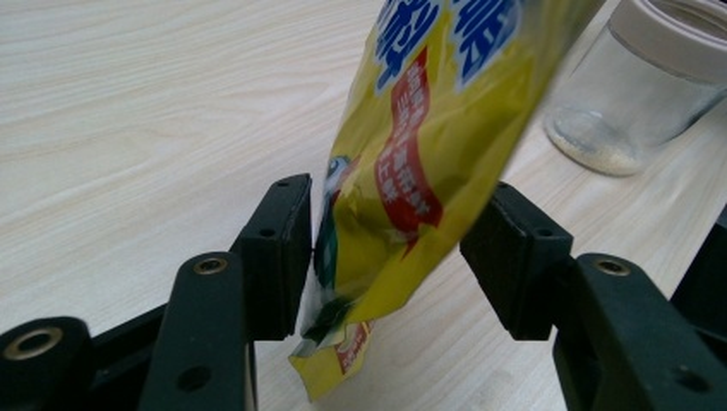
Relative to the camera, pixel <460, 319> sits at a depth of 7 in.
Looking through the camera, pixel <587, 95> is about 9 in away.
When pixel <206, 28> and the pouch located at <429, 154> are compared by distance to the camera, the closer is the pouch located at <429, 154>.
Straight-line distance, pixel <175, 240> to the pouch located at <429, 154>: 6 in.
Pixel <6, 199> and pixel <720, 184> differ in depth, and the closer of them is pixel <6, 199>.
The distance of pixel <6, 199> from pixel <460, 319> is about 9 in.
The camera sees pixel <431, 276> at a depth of 7 in.
